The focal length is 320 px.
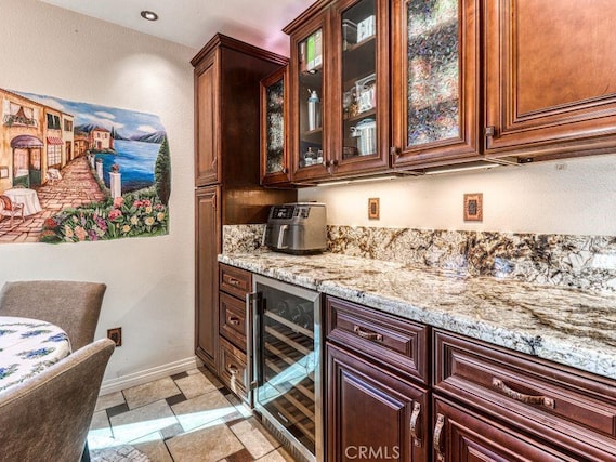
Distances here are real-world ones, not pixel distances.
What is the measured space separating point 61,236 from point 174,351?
3.75ft

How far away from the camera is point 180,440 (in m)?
1.72

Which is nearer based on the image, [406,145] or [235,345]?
[406,145]

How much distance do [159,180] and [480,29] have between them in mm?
2113

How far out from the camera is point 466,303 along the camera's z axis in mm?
1011

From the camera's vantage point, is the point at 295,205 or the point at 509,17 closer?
the point at 509,17

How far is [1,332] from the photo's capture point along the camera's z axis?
1146mm

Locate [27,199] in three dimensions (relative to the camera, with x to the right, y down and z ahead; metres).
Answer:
(-1.67, -0.19, 1.88)

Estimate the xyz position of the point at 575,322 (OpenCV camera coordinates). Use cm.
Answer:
(69, 24, 84)

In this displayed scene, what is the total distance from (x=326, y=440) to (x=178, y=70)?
2.61 meters

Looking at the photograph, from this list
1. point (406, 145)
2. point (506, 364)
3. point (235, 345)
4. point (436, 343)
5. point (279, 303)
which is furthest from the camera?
point (235, 345)

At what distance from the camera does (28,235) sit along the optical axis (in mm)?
1899

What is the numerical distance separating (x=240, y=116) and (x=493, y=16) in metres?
1.62

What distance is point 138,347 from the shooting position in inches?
90.2

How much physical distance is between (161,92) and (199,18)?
1.91 feet

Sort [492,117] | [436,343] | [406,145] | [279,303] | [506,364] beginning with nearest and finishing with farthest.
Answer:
[506,364], [436,343], [492,117], [406,145], [279,303]

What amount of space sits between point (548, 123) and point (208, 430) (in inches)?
83.8

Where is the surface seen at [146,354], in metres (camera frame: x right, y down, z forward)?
(-1.19, 0.91, 2.33)

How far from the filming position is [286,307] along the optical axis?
5.51 ft

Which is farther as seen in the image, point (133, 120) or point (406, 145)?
point (133, 120)

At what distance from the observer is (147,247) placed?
2.32 m

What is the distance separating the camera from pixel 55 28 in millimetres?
1967

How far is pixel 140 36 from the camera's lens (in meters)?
2.25
